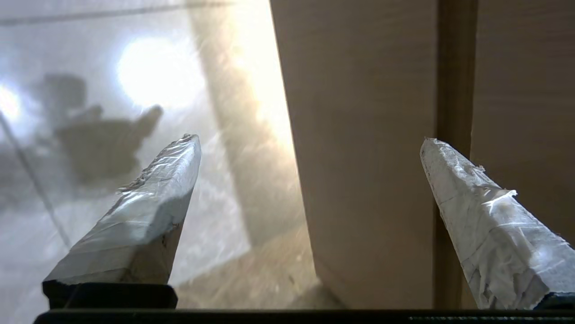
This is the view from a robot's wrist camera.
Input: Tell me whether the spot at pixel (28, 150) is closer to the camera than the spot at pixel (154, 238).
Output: No
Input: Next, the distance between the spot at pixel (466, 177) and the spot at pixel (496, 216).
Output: Around 0.017 metres
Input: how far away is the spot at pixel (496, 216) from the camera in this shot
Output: Around 0.076 metres
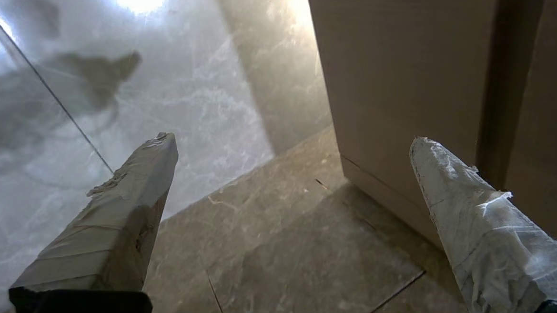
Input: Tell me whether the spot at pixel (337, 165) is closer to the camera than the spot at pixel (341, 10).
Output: No
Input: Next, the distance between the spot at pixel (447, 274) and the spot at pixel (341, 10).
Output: Around 0.402 metres
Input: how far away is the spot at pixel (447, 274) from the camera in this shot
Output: Around 0.452 metres
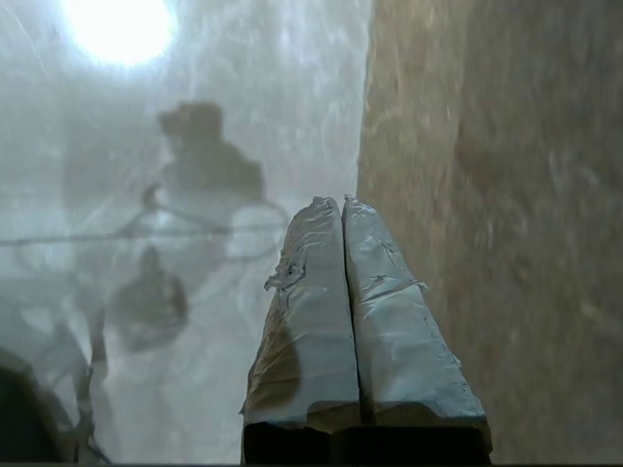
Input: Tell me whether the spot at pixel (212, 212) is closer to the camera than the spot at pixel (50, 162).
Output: No
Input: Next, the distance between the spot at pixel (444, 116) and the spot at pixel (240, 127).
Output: Around 0.272 metres
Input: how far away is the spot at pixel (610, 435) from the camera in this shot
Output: Around 0.317 metres
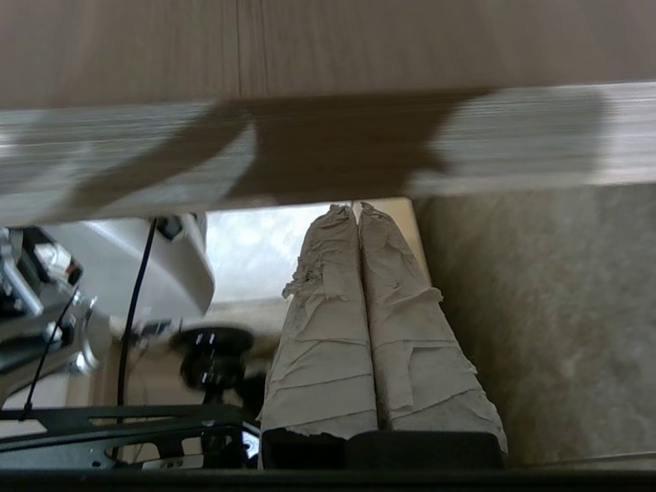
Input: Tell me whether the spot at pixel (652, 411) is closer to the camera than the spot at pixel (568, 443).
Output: Yes
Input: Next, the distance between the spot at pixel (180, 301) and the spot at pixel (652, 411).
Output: Around 0.598 metres
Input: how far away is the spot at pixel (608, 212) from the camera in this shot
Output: Around 0.408 metres
